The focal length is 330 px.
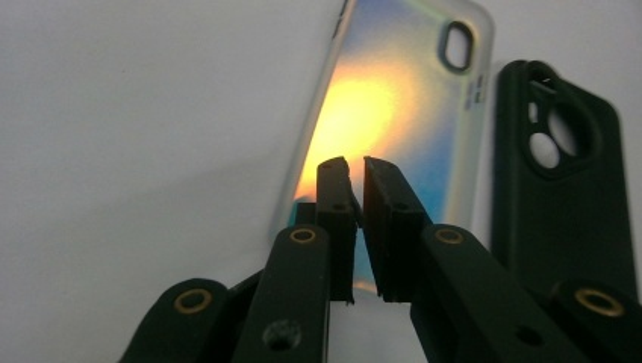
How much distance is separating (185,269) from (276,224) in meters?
0.032

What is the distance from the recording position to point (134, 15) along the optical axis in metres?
0.118

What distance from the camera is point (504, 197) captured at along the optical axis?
141 mm

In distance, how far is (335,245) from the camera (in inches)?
3.07

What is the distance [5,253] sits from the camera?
0.293 feet

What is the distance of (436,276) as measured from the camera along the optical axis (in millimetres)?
64

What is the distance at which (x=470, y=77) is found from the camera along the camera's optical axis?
0.539 feet

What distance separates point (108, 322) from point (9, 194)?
0.046m

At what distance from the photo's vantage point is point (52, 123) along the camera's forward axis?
3.98 inches

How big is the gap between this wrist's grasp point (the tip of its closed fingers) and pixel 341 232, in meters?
0.035

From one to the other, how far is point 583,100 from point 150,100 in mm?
207

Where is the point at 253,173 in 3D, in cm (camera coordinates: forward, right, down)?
(11.7, -2.4, -0.3)

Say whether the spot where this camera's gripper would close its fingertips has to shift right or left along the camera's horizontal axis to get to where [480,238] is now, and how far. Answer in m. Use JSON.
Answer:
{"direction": "right", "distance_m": 0.058}

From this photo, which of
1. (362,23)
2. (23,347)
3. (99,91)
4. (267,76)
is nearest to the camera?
(23,347)

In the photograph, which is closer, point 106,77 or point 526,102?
point 106,77

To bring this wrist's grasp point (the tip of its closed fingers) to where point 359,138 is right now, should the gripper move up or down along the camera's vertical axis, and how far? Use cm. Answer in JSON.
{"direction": "up", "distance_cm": 2.0}

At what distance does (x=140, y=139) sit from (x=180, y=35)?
4.4 cm

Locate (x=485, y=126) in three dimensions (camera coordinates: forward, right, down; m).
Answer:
(0.159, 0.080, -0.027)

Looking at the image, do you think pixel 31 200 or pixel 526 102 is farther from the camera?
pixel 526 102

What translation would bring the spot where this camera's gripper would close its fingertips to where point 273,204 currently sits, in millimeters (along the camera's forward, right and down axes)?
(5, -27, 6)

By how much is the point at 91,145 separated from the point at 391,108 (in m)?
0.113

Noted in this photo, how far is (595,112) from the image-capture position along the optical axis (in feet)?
0.566

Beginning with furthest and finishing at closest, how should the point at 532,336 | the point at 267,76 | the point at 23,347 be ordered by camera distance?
the point at 267,76 > the point at 23,347 > the point at 532,336

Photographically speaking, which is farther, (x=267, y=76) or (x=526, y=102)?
(x=526, y=102)

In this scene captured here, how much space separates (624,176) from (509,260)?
0.094 metres

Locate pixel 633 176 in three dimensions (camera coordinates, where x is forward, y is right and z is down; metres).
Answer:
(0.187, 0.179, -0.003)

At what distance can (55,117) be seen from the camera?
10.2 cm
